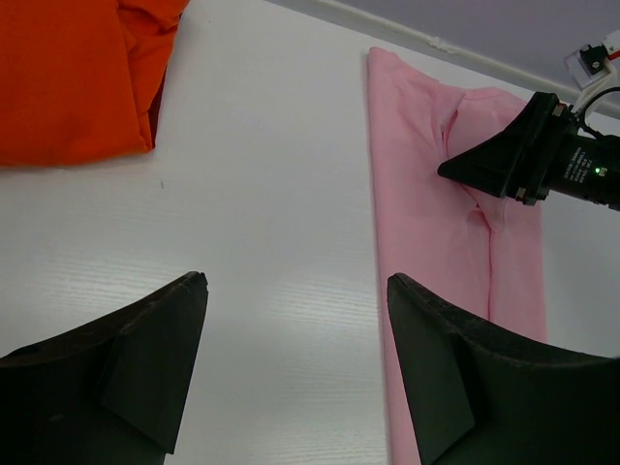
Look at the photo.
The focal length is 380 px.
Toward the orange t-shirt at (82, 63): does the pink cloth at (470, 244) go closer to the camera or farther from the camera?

closer

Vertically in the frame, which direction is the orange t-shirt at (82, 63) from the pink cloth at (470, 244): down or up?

up

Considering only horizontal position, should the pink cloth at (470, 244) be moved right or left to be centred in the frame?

left

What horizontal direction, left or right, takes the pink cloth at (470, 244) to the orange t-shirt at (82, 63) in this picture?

left

